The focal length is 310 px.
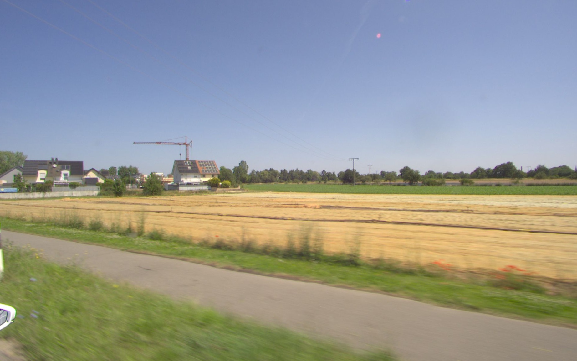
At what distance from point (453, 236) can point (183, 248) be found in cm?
1018

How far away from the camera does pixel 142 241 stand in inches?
416

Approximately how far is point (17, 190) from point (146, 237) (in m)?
92.6

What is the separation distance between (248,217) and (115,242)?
37.9 feet

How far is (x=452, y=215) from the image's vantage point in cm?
2100

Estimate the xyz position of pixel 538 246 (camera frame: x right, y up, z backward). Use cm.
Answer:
(837, -213, -1025)

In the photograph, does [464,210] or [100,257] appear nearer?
[100,257]

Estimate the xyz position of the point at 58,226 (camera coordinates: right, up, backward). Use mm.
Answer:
(-11396, -2170, -15079)

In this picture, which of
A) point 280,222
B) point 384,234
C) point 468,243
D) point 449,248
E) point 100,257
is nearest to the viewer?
point 100,257

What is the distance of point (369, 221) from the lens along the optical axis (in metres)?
17.9

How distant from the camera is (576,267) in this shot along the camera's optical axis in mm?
7611

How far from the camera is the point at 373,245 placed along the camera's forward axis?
34.6ft

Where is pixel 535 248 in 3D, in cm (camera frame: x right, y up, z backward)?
(822, -219, -1018)

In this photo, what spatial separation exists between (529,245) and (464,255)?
116 inches

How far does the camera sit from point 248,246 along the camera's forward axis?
920cm

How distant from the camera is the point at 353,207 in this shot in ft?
99.1

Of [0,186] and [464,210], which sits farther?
[0,186]

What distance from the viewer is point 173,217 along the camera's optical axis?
21.3 metres

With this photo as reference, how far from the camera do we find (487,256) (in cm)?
903

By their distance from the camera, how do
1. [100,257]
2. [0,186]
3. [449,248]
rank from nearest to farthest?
[100,257] < [449,248] < [0,186]

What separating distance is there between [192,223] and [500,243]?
14592 mm

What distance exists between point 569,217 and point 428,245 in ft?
53.7

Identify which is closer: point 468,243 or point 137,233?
point 468,243
